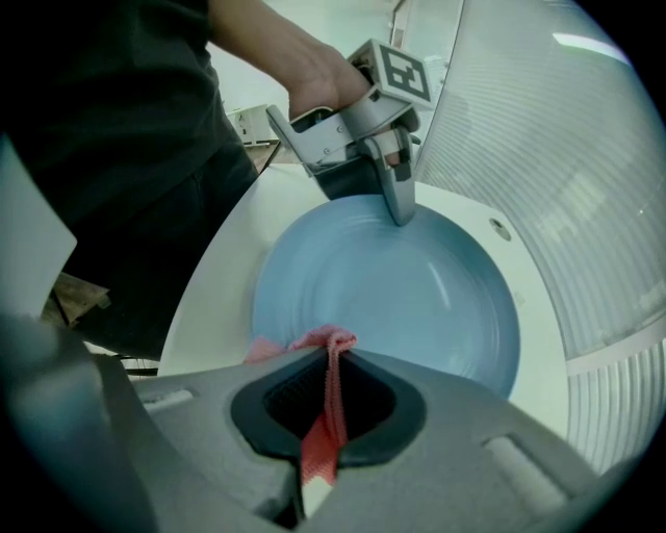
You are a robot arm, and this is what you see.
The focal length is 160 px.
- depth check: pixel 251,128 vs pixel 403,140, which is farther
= pixel 251,128
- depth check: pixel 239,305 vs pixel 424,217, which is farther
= pixel 424,217
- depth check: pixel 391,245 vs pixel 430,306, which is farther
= pixel 391,245
